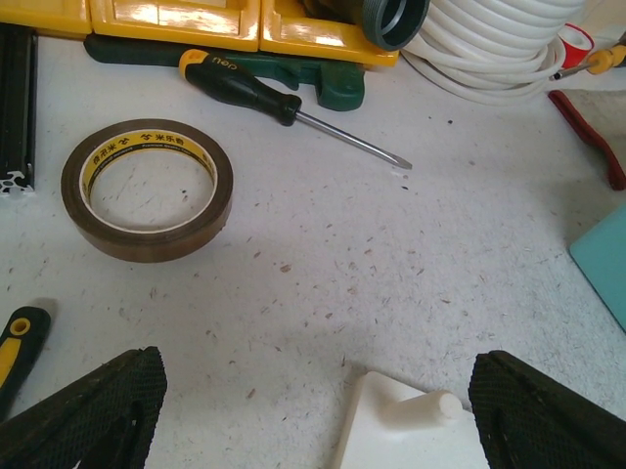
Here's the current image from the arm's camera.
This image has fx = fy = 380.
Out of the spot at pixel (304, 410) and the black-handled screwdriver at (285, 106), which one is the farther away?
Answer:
The black-handled screwdriver at (285, 106)
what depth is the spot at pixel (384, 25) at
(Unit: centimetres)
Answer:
29.7 cm
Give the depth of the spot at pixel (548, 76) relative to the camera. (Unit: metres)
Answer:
0.380 m
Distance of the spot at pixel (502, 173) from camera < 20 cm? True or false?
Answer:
False
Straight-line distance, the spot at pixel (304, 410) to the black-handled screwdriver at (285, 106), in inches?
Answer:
8.4 in
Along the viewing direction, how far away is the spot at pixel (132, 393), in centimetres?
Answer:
7.9 cm
